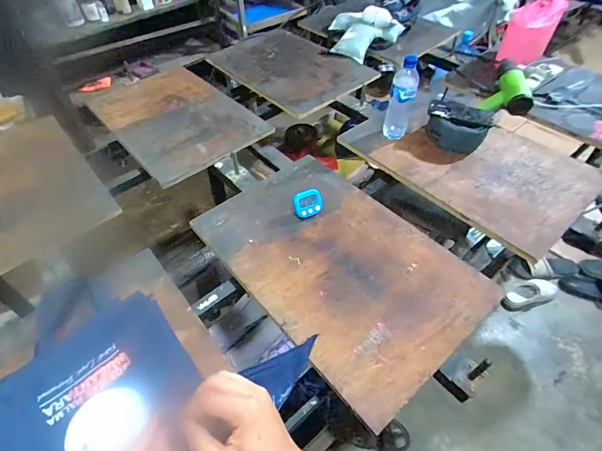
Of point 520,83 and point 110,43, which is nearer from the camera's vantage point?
point 520,83

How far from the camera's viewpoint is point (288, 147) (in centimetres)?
200.5

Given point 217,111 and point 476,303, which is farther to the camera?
point 217,111

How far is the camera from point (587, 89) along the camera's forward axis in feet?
4.031

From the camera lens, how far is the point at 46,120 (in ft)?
3.906

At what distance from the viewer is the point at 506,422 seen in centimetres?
142.8

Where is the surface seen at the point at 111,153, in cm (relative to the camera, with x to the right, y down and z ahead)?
(-72.5, -27.6, 132.5)

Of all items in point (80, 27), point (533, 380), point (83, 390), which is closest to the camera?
point (83, 390)

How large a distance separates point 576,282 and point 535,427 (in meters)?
0.773

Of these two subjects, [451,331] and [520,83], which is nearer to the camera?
[451,331]

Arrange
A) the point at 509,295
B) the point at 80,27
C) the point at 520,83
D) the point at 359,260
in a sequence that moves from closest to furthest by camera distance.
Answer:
the point at 359,260 → the point at 520,83 → the point at 509,295 → the point at 80,27

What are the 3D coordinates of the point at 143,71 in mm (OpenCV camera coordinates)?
(-1113, -1082, 2446)

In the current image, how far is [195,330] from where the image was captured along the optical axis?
70.5 cm

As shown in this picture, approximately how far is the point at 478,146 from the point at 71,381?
3.642 ft

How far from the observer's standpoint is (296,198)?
0.862 m

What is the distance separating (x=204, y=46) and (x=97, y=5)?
2.475 ft

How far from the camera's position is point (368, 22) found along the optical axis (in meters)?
1.522

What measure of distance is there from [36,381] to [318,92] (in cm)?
118.3

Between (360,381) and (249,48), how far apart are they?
1.474 metres

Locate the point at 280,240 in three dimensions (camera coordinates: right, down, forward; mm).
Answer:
(-50, 36, 847)

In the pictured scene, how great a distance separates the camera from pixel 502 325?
1.672 m

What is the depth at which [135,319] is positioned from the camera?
0.672 metres

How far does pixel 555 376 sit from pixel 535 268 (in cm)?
48.1
